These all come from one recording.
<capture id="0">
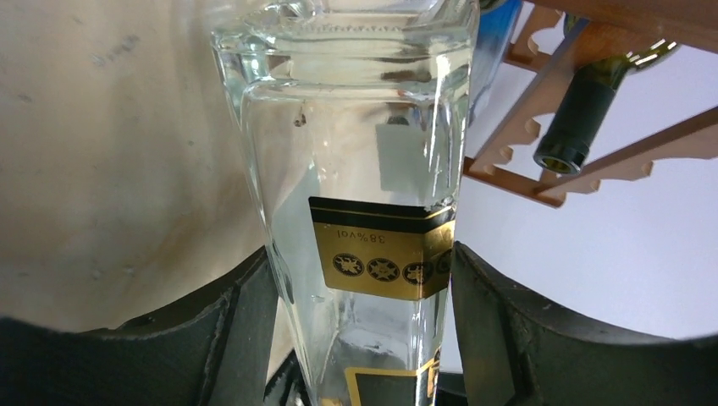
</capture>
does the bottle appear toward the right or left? Right
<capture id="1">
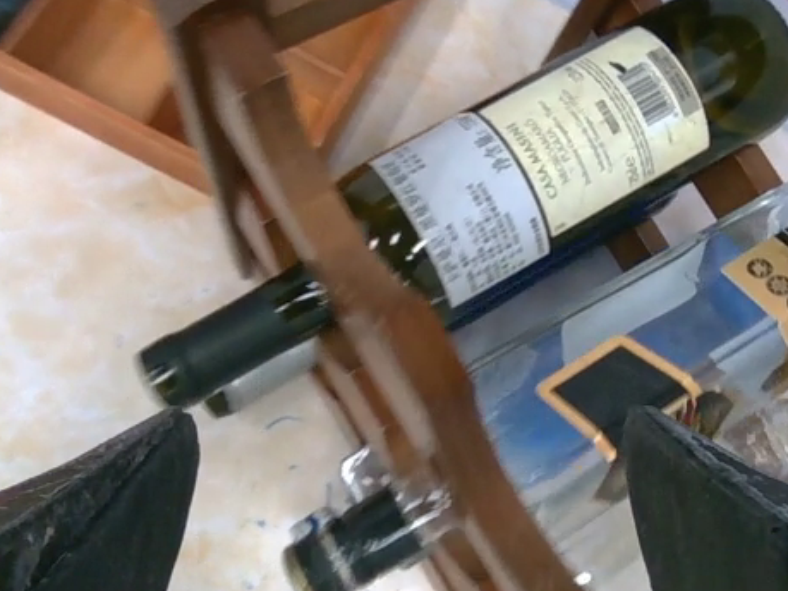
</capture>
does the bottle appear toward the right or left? Right
